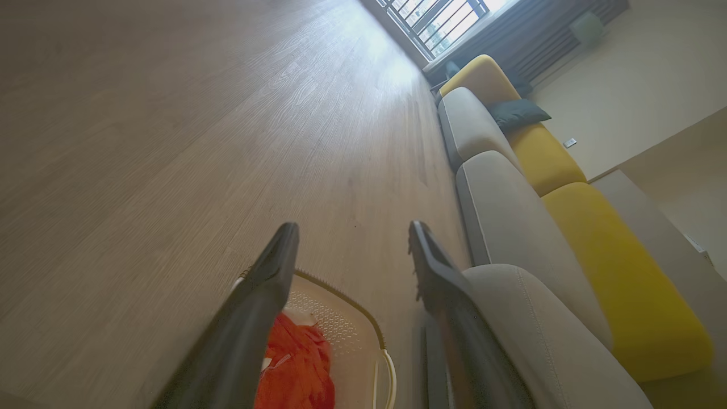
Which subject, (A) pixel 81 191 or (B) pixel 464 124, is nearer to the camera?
(A) pixel 81 191

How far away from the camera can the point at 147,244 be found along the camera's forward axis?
1.536ft

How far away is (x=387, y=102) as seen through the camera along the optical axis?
1.798 m

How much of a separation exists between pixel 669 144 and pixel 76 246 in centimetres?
306.7

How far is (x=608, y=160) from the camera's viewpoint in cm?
206.5

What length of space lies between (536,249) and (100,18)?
1.571 meters

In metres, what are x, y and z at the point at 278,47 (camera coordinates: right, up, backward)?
(-0.351, 0.628, -1.169)

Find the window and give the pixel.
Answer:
[448, 17]

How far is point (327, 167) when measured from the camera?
0.953 metres

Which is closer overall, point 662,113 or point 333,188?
point 333,188

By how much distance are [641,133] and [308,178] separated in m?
2.603

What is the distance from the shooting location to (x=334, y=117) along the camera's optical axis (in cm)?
118.1

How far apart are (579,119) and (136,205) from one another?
3256mm

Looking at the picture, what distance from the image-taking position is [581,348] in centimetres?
56.2

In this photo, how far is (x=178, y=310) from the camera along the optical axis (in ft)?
1.466

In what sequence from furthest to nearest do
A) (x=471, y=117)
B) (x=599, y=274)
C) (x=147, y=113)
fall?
(x=471, y=117) > (x=599, y=274) > (x=147, y=113)

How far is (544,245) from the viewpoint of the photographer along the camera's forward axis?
1128 millimetres

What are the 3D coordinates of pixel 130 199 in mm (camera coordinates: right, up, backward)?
(-413, -8, -487)
